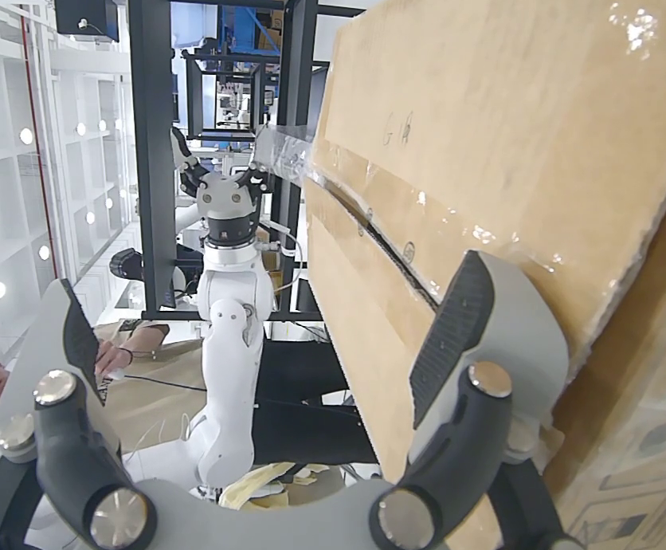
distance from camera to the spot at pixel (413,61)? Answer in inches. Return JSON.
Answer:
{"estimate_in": 6.7}
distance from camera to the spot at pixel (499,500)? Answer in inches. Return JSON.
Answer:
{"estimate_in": 3.3}
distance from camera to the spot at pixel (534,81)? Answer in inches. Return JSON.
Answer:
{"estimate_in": 4.2}
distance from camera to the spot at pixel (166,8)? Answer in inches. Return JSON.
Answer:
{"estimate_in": 31.6}
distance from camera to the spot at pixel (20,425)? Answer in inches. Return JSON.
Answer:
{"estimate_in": 2.8}
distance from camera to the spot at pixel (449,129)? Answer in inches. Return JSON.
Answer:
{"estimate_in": 5.7}
